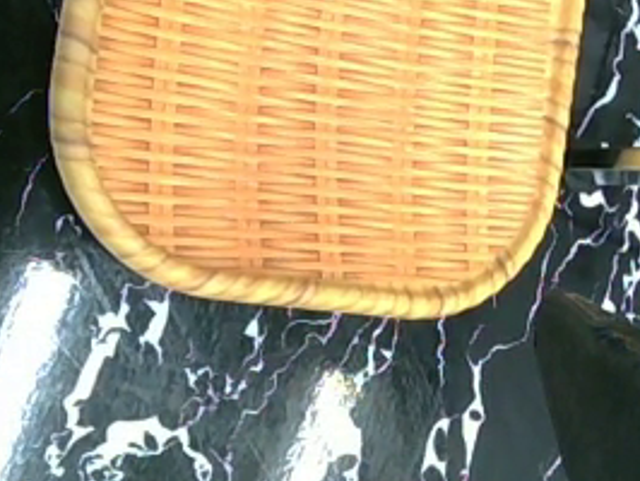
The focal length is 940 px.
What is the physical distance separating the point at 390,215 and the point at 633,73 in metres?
0.150

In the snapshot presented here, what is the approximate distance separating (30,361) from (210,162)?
0.087 metres

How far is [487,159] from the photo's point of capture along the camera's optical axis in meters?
0.360

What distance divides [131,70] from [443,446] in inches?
7.78

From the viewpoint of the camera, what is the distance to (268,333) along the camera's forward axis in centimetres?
34.0

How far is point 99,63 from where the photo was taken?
281mm

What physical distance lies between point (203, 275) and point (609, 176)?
0.590 feet

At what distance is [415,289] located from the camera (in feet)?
1.128

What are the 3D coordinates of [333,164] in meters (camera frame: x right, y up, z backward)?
(0.004, 0.027, -0.333)

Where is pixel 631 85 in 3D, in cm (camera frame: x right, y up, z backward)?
(13.8, 6.9, -41.8)

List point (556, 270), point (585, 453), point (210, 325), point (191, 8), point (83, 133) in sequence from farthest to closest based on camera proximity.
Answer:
point (556, 270), point (210, 325), point (191, 8), point (83, 133), point (585, 453)

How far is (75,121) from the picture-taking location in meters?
0.273

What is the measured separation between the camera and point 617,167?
37.2 centimetres

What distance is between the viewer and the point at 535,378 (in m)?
0.405

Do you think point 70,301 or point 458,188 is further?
point 458,188

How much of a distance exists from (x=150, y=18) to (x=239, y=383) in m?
0.132

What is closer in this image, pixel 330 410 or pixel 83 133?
pixel 83 133

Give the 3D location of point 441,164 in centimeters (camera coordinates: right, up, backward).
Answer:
(4.5, 2.9, -35.4)

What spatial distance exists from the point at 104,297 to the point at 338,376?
0.096m

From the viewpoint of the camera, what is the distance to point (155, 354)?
0.320m

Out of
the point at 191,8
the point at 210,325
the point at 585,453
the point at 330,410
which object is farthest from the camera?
the point at 330,410

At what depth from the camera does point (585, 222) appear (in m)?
0.411

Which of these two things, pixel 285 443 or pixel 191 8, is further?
pixel 285 443
